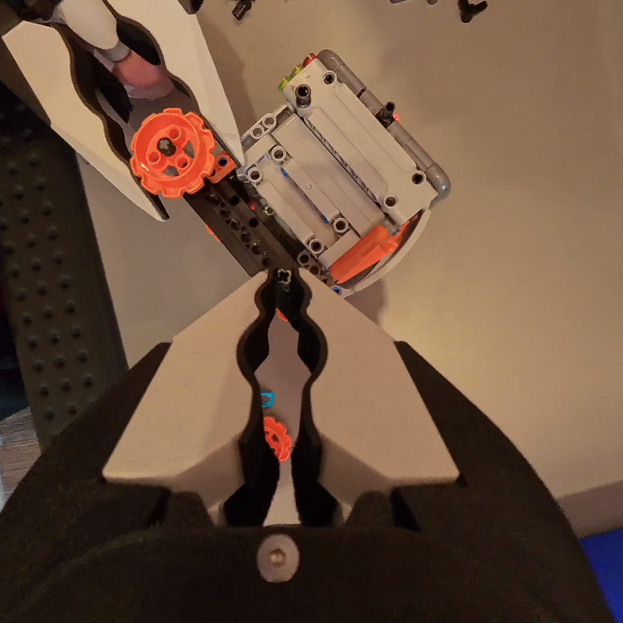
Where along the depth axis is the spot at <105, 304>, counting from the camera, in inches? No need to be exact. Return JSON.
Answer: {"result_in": 12}
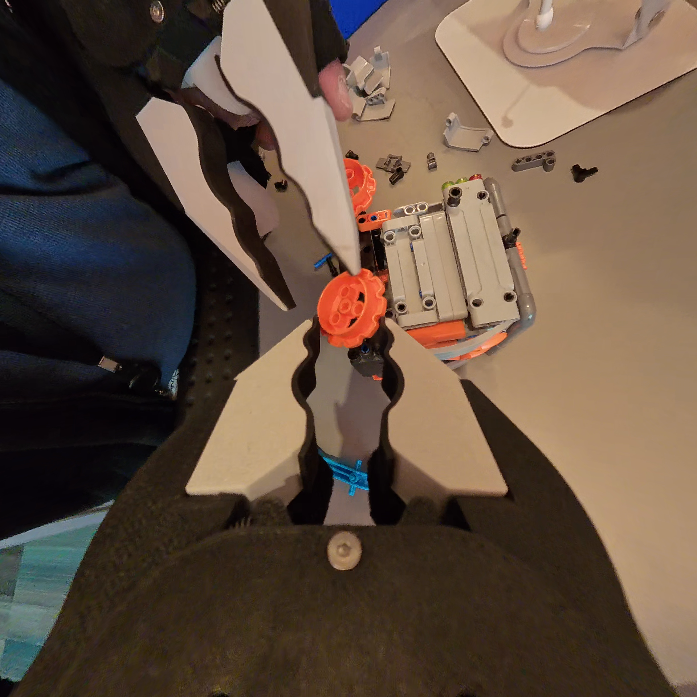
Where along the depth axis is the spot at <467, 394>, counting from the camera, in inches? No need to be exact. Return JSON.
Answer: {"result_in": 3}
